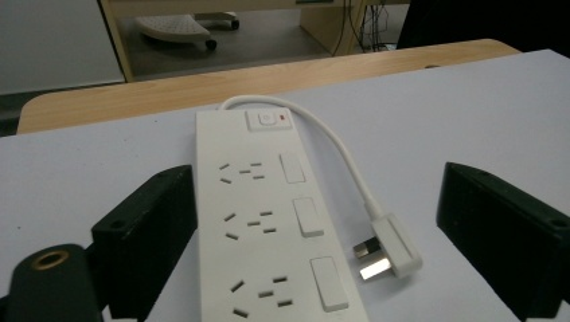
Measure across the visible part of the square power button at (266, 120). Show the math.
Actual size ~ 3.7 cm
Edges: (248, 120), (289, 120)
Apparent size = 289 - 248 = 41 px
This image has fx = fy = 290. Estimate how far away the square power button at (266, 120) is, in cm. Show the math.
Depth = focal length * actual size / apparent size = 290 * 3.7 / 41 = 26.2 cm
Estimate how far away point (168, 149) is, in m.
0.26
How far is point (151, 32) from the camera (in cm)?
163.1
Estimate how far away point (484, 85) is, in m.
0.41
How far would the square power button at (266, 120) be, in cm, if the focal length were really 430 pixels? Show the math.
Depth = focal length * actual size / apparent size = 430 * 3.7 / 41 = 38.8 cm
